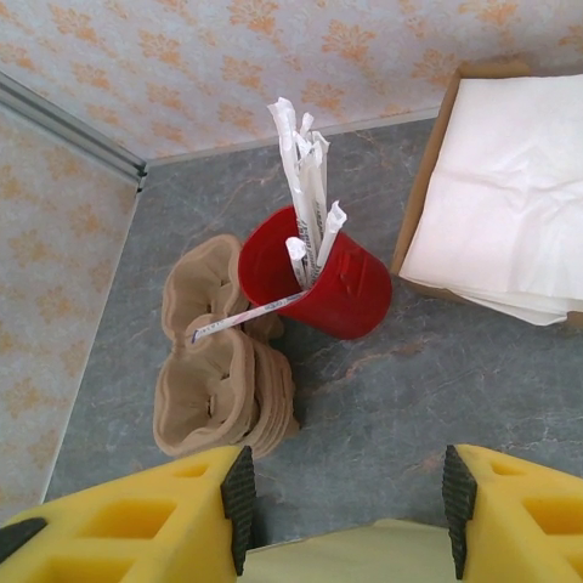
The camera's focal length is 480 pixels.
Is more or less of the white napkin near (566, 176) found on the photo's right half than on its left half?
More.
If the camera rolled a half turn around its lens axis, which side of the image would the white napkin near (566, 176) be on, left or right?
Left.
